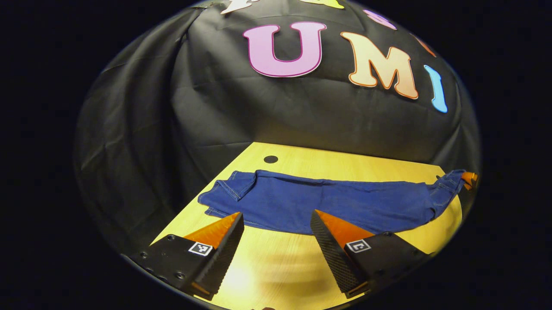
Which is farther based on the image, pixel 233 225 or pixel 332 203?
pixel 332 203

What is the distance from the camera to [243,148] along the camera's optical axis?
2.092 ft

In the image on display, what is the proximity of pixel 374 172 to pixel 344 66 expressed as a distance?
0.426 m

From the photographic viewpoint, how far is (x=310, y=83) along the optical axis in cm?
39.9

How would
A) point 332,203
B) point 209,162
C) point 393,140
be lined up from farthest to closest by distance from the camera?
point 209,162 → point 393,140 → point 332,203

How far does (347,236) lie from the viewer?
0.259 feet

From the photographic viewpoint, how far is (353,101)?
0.390m

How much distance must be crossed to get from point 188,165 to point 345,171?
29.86 inches

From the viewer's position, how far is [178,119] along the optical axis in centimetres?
56.0

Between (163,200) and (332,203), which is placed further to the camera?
(163,200)

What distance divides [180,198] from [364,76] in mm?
1052

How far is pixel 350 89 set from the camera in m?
0.366

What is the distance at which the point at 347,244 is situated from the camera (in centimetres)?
6.3

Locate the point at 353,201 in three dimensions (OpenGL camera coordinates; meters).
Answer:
(0.197, -0.126, -0.293)

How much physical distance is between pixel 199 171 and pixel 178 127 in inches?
12.18

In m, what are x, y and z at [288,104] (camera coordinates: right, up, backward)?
(0.047, 0.219, -0.471)

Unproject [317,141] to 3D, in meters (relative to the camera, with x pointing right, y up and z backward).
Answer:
(0.166, 0.070, -0.530)

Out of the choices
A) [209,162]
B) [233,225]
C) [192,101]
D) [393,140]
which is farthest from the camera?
[209,162]

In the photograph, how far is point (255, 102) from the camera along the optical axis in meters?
0.500

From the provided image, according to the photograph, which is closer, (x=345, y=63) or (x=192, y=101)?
(x=345, y=63)

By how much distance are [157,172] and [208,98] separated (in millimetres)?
466

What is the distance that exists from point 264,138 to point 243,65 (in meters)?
0.368

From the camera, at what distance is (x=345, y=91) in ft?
1.238
